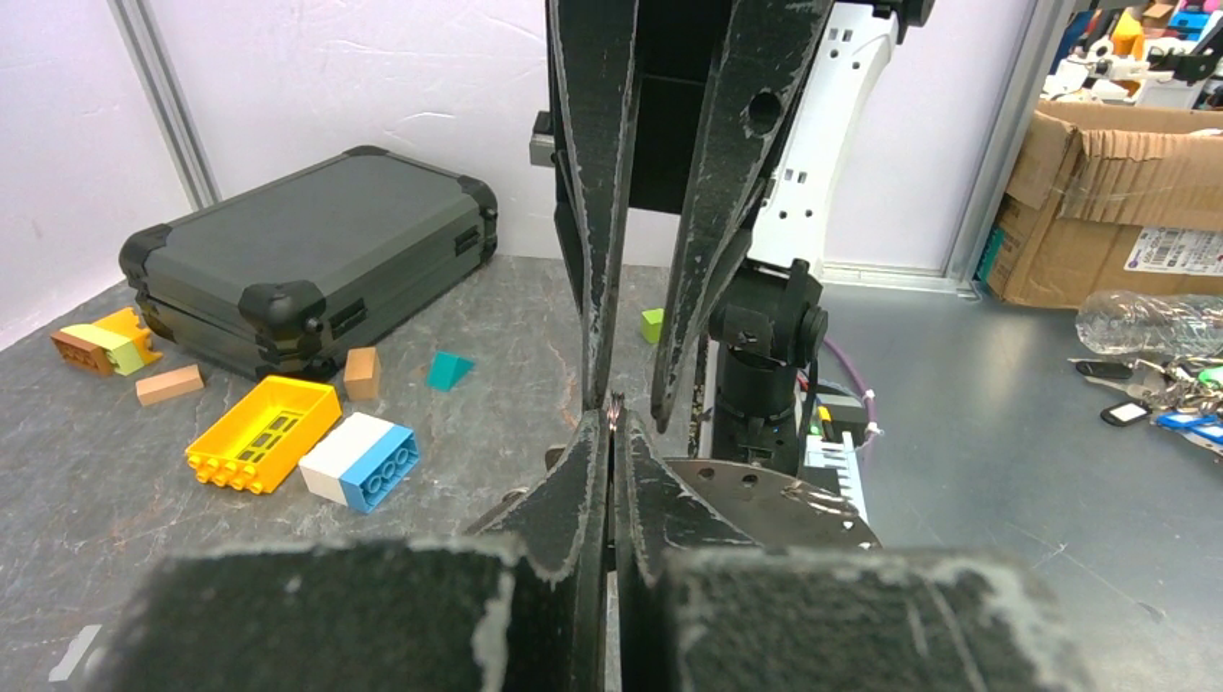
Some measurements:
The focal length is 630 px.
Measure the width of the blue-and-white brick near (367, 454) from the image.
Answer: 7.2 centimetres
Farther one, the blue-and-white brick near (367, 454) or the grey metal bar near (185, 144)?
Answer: The grey metal bar
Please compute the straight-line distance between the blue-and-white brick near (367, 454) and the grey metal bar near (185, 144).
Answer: 64.4 centimetres
